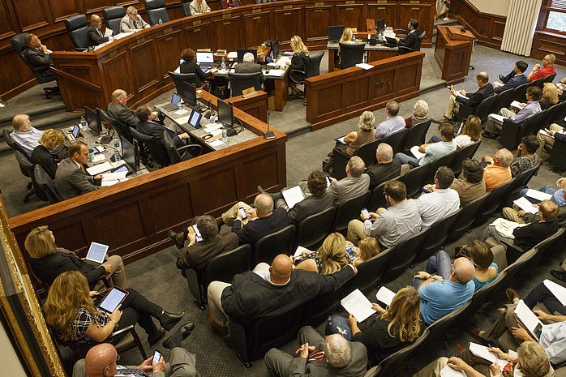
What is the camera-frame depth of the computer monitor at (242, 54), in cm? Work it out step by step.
Edges: (236, 55), (257, 55)
Physical size parallel to the image plane ≈ 36.4 cm
Apparent size = 257 − 236 = 21 px
Focal length ≈ 450 px
Depth = focal length × physical size ÷ apparent size = 450 × 36.4 ÷ 21 = 780.0 cm
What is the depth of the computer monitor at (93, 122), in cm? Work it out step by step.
Edges: (87, 106), (97, 135)
Physical size parallel to the image plane ≈ 39.3 cm
Apparent size = √((97 − 87)² + (135 − 106)²) = 31 px
Depth = focal length × physical size ÷ apparent size = 450 × 39.3 ÷ 31 = 570.5 cm
